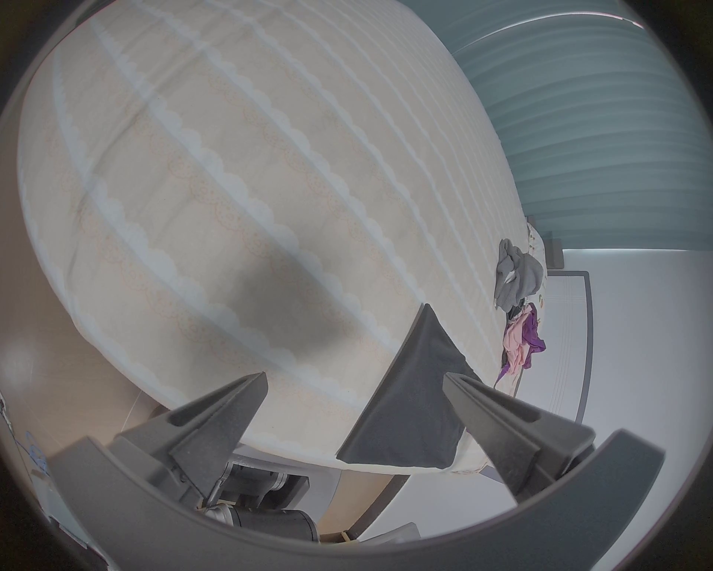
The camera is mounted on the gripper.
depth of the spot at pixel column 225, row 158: 11.3 cm
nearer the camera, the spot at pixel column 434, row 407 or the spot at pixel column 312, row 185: the spot at pixel column 312, row 185
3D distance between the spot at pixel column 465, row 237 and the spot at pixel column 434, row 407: 31.0 cm
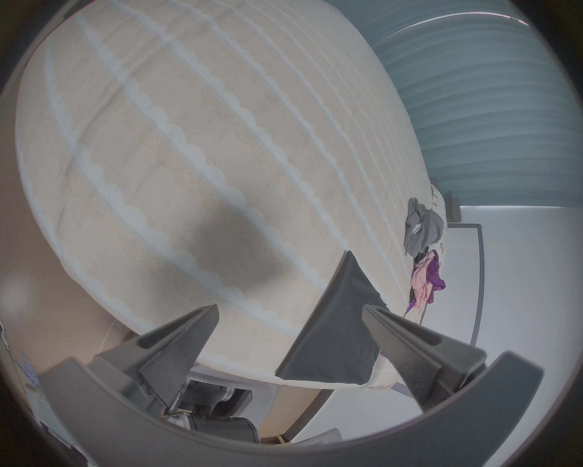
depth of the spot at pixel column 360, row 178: 28.1 cm
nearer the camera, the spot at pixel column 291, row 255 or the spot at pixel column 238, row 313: the spot at pixel column 238, row 313
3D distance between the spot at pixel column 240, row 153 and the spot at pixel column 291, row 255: 12.8 cm
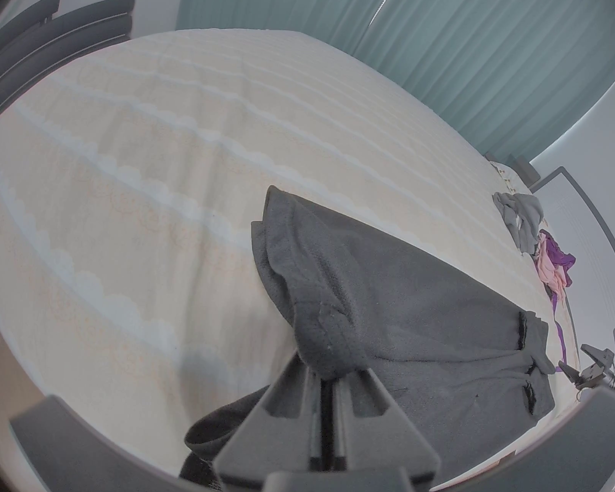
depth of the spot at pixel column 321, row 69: 39.4 cm
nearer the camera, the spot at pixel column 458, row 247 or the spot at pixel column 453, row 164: the spot at pixel column 458, row 247
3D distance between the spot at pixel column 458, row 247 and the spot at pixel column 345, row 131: 22.8 cm
